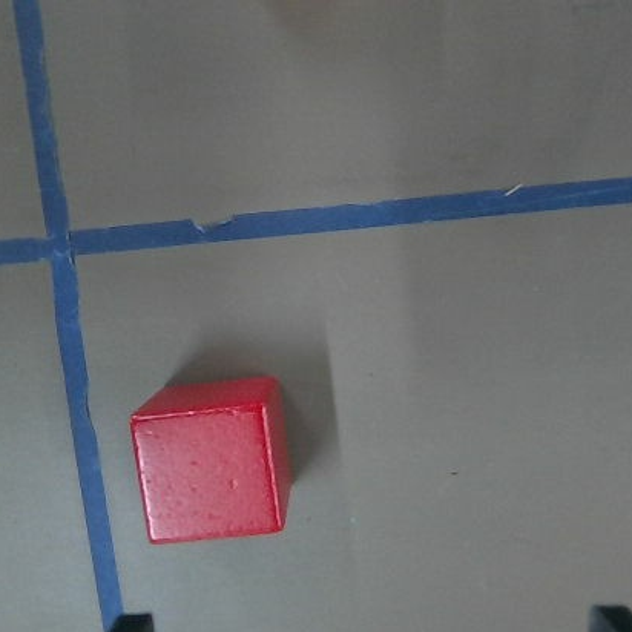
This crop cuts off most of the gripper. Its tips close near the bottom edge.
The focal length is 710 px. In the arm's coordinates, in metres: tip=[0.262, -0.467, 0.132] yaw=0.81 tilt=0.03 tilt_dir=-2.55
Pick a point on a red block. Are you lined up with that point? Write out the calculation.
Red block: at (210, 453)
Going straight down, the gripper lands at: (354, 471)
Gap right in the picture ≈ -0.051 m
Gap up in the picture ≈ 0.020 m
Picture right, in the arm's axes = (cos(yaw), sin(yaw)) = (cos(0.81), sin(0.81)) = (0.689, 0.724)
Picture up, in the arm's axes = (-sin(yaw), cos(yaw)) = (-0.724, 0.689)
Move = gap right · picture right + gap up · picture up = -0.051 · (0.689, 0.724) + 0.020 · (-0.724, 0.689) = (-0.050, -0.023) m
New position = tip + move = (0.262, -0.467) + (-0.050, -0.023) = (0.212, -0.490) m
Distance to move = √((-0.050)² + (-0.023)²) = 0.055 m
Lined up (within 0.02 m)? 0.055 ≥ 0.02, so no
